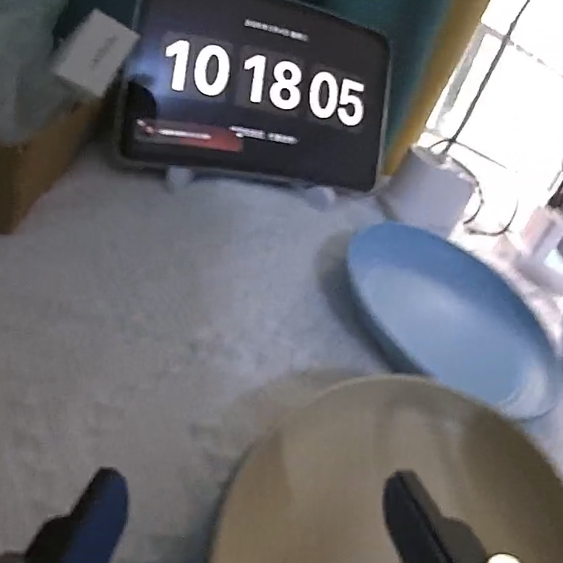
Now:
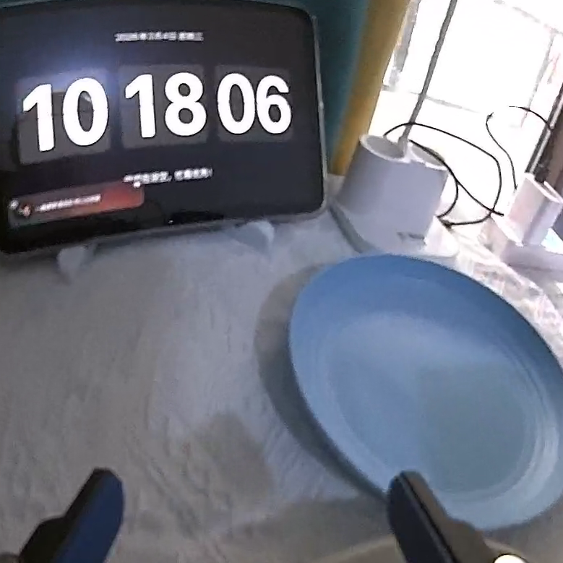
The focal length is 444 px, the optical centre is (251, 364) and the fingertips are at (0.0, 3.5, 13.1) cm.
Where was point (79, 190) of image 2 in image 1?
[194, 126]
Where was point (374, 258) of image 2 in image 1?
[413, 229]
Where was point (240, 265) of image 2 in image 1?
[306, 214]
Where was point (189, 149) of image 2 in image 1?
[283, 120]
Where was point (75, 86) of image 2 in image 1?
[208, 49]
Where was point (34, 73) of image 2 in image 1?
[178, 30]
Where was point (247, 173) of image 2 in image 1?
[322, 150]
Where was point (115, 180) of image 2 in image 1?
[223, 127]
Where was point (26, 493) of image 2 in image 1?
[127, 314]
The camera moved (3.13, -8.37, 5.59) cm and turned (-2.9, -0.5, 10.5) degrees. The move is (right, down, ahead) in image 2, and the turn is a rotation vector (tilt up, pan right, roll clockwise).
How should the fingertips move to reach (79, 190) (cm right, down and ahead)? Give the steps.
In image 1: (194, 126)
Lens distortion: too large to triangulate
Depth ≈ 25.2 cm
Right of the camera ≈ -11.0 cm
Down from the camera ≈ -11.1 cm
From the fingertips = (right, down, depth) - fingertips = (-11.0, -11.1, 25.2) - (0.0, 3.5, 13.1) = (-11.0, -14.6, 12.1) cm
Between the fingers? no
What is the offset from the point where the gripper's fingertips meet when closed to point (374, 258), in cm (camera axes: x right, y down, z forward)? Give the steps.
In image 1: (413, 229)
Lens distortion: too large to triangulate
Depth ≈ 27.9 cm
Right of the camera ≈ 8.1 cm
Down from the camera ≈ -7.0 cm
From the fingertips = (right, down, depth) - fingertips = (8.1, -7.0, 27.9) - (0.0, 3.5, 13.1) = (8.1, -10.5, 14.8) cm
Between the fingers? no
